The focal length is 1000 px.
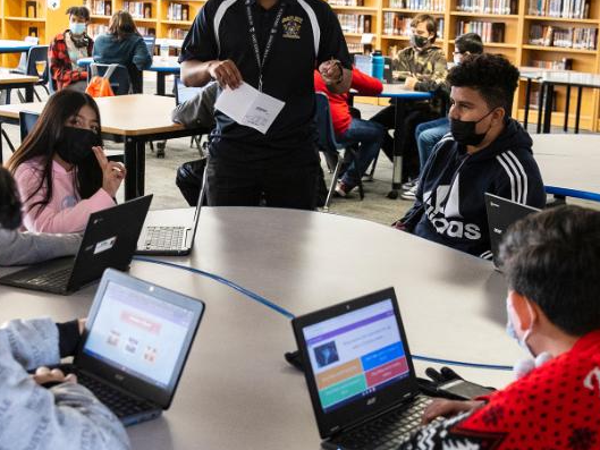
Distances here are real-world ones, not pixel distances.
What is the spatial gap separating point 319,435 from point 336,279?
94cm

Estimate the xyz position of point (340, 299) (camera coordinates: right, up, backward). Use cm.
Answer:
(10, -18, -236)

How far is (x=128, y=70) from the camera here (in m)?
8.52

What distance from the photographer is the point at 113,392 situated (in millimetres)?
1741

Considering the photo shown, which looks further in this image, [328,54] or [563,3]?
[563,3]

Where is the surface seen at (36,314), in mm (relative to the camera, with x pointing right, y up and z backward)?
(-560, -191, -2177)

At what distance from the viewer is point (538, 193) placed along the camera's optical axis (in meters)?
2.93

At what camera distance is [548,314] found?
1393mm

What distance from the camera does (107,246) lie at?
240cm

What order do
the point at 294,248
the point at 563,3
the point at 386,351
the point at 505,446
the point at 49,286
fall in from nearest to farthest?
1. the point at 505,446
2. the point at 386,351
3. the point at 49,286
4. the point at 294,248
5. the point at 563,3

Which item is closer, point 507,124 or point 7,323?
point 7,323

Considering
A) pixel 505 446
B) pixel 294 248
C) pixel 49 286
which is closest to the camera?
pixel 505 446

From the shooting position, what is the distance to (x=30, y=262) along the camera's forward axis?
252cm

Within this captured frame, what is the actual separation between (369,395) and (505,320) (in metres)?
0.68

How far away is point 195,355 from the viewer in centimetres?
197

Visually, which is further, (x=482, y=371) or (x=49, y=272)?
(x=49, y=272)

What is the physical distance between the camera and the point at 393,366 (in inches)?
67.9

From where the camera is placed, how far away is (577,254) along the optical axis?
137 centimetres

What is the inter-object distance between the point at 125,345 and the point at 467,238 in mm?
1470

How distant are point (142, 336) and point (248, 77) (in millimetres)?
1892

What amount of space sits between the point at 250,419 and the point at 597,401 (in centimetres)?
63

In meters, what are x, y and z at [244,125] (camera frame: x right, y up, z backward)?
(-0.19, 0.34, -3.42)

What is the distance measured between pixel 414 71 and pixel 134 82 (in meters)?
2.57
